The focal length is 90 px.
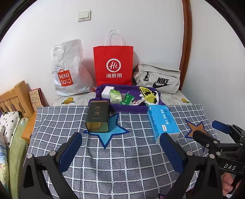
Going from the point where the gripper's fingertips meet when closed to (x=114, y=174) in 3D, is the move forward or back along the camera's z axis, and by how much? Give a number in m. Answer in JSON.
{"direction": "forward", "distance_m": 0.087}

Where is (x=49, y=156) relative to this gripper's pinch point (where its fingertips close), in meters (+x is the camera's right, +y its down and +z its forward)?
(-0.065, 0.010, -0.073)

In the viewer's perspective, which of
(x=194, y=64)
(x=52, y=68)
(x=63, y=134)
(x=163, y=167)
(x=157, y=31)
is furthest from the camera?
(x=194, y=64)

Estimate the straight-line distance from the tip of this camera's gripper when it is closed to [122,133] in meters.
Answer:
0.219

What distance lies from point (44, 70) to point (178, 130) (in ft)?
3.060

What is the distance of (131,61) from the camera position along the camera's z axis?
1.655 feet

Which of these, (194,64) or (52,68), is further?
(194,64)

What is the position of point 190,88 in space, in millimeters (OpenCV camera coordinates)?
(604, -158, 646)

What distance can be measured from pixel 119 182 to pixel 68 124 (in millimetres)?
302

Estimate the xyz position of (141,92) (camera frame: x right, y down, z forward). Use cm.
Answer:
(10.9, -7.2, 48.0)

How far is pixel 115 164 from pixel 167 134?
213 millimetres

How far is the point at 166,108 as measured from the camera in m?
0.369

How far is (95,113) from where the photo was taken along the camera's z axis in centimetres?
32.8

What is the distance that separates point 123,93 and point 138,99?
3.96 inches

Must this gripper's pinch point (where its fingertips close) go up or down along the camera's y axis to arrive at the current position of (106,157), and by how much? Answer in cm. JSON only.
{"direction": "down", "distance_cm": 12.3}

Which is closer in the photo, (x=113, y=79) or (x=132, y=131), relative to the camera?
(x=132, y=131)

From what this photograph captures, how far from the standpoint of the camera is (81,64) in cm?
43.6

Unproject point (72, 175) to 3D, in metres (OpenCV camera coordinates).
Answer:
(-0.145, 0.207, 0.196)

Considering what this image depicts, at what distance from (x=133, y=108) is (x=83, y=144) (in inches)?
9.97

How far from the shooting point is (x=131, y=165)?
242mm

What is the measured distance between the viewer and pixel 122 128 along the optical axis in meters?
0.357

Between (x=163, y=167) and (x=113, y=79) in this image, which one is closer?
(x=163, y=167)

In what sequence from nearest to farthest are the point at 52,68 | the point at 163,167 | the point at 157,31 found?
the point at 163,167, the point at 52,68, the point at 157,31

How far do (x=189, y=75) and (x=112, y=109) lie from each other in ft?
2.377

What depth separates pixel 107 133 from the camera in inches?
13.29

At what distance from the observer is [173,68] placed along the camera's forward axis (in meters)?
0.554

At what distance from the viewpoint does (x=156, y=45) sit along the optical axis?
22.15 inches
